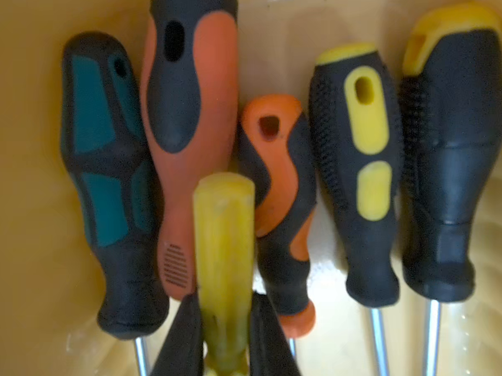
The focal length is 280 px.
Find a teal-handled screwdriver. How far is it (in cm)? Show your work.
Pixel: (102, 141)
Edge pixels: (81, 34), (143, 335)
Size in the image = sqrt((143 - 81)**2 + (335 - 34)**2) = 307 px
Actual size ~ 9.8 cm
Distance = focal length * actual size / size in the image = 280 * 9.8 / 307 = 8.9 cm
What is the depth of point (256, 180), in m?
0.087
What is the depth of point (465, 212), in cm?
8.6
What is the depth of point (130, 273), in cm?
9.9
